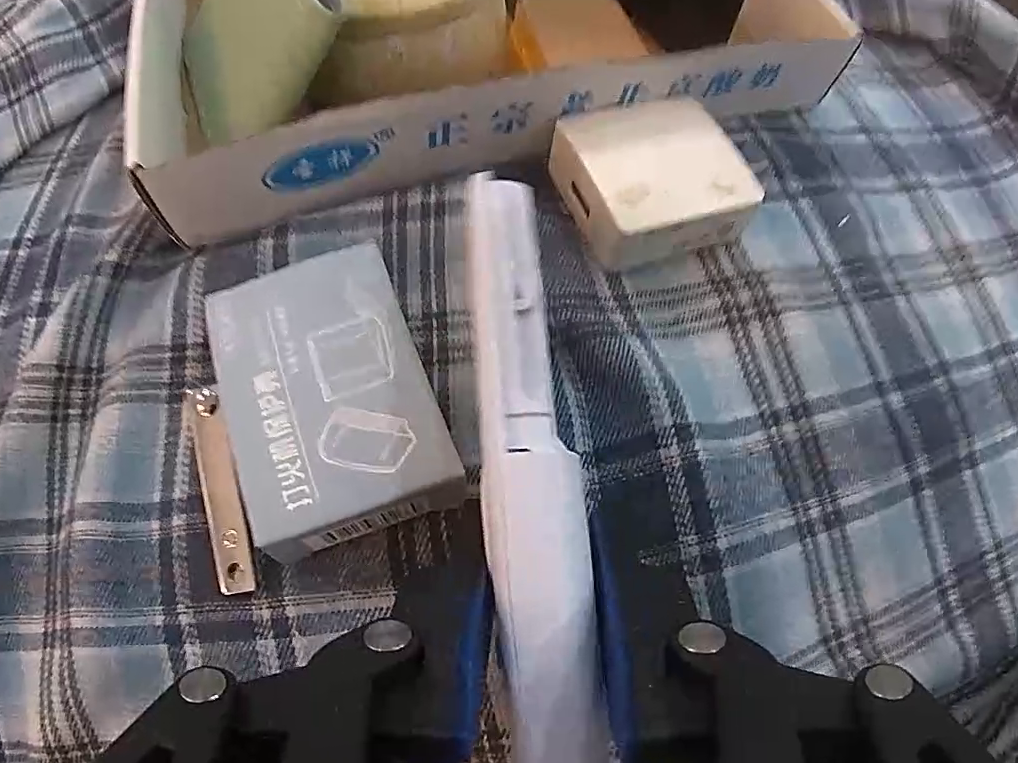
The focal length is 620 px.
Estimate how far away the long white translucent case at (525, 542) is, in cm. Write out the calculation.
Real size ≈ 1.7 cm
Opposite edges: (485, 547), (589, 535)
Size in the image = √((589 - 485)² + (547 - 535)²) = 105 px
Depth = focal length × real size / size in the image = 620 × 1.7 / 105 = 10.0 cm
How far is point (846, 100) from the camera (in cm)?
22.2
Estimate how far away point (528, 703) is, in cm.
8.0
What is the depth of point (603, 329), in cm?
16.0
